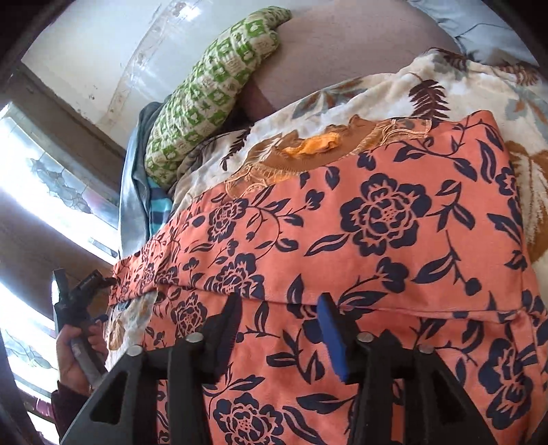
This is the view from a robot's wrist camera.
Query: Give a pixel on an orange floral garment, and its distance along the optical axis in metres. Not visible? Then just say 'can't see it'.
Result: (377, 240), 0.146 m
